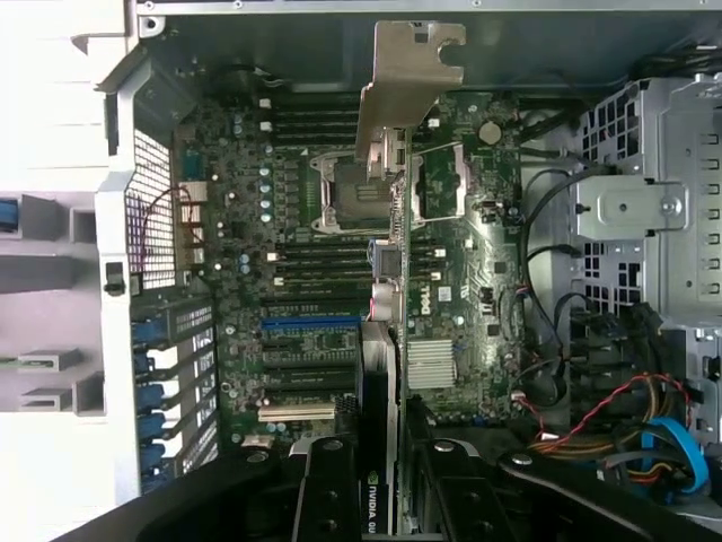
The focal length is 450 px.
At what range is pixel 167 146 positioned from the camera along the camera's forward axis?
356mm

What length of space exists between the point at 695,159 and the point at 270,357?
1.252 ft

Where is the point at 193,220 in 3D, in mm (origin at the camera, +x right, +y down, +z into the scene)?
(-140, -47, 373)

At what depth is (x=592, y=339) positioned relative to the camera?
0.342 m

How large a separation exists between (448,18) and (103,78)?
206 millimetres

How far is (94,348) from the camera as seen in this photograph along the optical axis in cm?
41.8

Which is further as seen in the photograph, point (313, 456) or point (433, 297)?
point (433, 297)

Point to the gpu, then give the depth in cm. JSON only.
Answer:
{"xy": [385, 373], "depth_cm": 13.6}

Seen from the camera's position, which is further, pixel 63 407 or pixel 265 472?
pixel 63 407

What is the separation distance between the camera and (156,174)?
0.334 meters

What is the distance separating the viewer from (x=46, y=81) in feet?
1.346

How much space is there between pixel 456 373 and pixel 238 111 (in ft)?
1.013

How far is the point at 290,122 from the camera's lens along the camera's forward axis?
39.7cm

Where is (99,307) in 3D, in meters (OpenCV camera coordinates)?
(-0.246, 0.030, 0.417)

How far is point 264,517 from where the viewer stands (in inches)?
3.71

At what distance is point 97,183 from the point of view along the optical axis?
416 millimetres

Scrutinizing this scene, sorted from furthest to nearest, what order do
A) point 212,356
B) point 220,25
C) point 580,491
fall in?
point 212,356 > point 220,25 > point 580,491

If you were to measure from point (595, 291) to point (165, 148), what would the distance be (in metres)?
0.392
